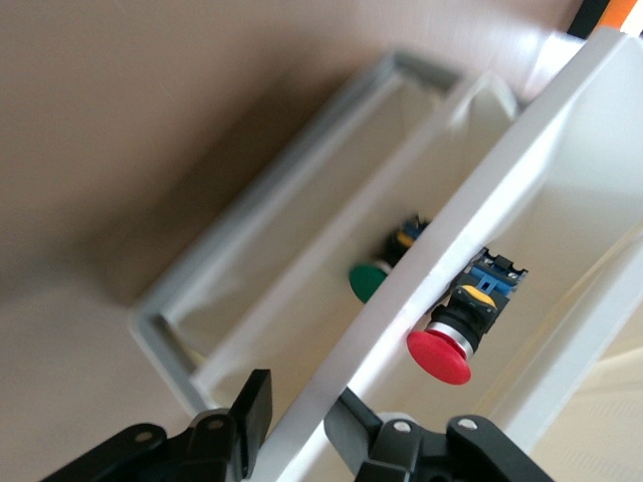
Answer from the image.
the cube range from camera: Cube not visible
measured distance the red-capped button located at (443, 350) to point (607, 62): 15 cm
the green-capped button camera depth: 28 cm
